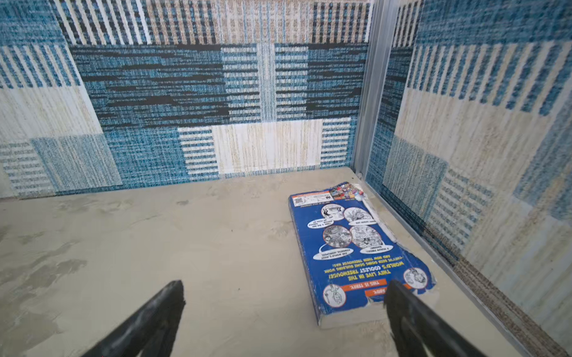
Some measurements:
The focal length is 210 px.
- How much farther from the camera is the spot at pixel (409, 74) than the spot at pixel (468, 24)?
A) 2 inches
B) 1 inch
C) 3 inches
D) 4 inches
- D
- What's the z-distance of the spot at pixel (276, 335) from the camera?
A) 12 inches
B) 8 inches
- B
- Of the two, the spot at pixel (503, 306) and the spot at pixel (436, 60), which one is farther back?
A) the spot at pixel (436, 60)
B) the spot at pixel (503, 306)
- A
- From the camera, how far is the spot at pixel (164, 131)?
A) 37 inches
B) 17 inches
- B
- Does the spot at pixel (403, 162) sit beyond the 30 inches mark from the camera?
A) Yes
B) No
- B
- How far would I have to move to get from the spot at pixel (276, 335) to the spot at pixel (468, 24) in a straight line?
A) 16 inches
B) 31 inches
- A
